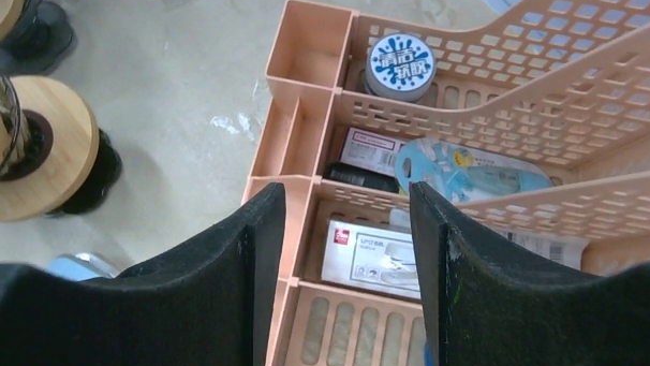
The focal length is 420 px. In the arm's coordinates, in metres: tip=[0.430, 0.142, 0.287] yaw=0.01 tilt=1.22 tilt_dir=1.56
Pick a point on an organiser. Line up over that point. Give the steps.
Organiser: at (569, 86)
Where the gripper would land: (336, 248)
Offset right in the picture: about 0.156 m
Offset up in the picture: about 0.095 m
Picture right, in the arm's axes = (cos(yaw), sin(yaw)) = (cos(0.01), sin(0.01)) = (1.000, 0.010)
Picture up, in the arm's axes = (-sin(yaw), cos(yaw)) = (-0.010, 1.000)
Move = offset right * picture right + offset up * picture up = 0.156 * (1.000, 0.010) + 0.095 * (-0.010, 1.000) = (0.155, 0.097) m
Target = tip + move = (0.430, 0.142) + (0.155, 0.097) = (0.585, 0.239) m
Length of the move = sqrt(0.155^2 + 0.097^2) = 0.183 m
Lined up before the move (within 0.02 m)? 0.183 >= 0.02, so no
